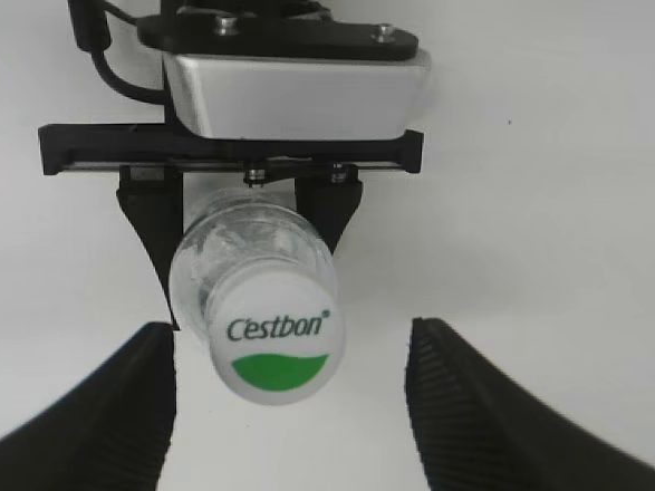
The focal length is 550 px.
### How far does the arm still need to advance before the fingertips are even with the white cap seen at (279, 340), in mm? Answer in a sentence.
Moving straight along its axis, the tool tip reaches the level of the white cap seen at (279, 340) after 12 mm.

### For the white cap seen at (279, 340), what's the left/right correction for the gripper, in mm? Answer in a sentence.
The arm's lateral step to align the jaws with the white cap seen at (279, 340) is 4 mm left.

